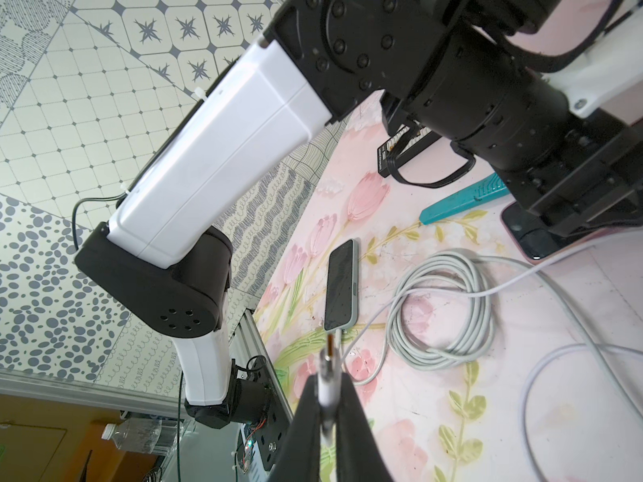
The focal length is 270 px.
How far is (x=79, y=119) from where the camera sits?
55.7 cm

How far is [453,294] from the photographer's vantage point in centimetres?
30.2

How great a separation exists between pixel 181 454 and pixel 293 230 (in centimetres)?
60.5

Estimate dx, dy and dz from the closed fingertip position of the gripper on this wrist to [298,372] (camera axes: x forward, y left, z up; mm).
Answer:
(385, 42, -167)

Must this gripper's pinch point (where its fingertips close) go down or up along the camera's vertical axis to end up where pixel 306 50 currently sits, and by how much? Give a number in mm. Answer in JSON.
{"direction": "up", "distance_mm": 142}

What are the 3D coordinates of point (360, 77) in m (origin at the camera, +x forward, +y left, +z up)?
(0.146, -0.022, 0.083)

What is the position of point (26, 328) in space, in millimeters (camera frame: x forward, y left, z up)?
(594, 634, -175)

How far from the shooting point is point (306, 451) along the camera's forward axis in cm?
6.4

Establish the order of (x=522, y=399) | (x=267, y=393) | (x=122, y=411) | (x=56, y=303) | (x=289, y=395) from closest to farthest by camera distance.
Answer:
(x=522, y=399) < (x=289, y=395) < (x=267, y=393) < (x=56, y=303) < (x=122, y=411)

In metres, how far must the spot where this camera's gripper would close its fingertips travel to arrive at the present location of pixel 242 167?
0.138

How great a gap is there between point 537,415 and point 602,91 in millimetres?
221

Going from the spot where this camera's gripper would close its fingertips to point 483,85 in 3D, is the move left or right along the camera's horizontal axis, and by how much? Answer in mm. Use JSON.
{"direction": "right", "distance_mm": 92}

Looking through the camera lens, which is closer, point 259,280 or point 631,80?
point 631,80

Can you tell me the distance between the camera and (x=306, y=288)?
575 millimetres

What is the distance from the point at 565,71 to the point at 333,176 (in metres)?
0.532

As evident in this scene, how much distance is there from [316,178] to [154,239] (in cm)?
63.8

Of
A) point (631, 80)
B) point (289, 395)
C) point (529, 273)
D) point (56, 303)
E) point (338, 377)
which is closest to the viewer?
point (338, 377)

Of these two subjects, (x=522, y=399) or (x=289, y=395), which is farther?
(x=289, y=395)

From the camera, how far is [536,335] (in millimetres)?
234

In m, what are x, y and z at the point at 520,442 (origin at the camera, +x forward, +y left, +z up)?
(0.217, -0.160, -0.150)

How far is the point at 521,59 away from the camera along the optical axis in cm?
16.2

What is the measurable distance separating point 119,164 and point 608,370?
80.8 cm

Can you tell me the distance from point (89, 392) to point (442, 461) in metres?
0.794

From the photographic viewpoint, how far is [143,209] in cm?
19.4

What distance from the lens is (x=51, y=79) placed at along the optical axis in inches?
20.77

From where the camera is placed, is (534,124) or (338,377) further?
(534,124)

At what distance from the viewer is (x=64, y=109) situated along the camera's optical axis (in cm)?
54.4
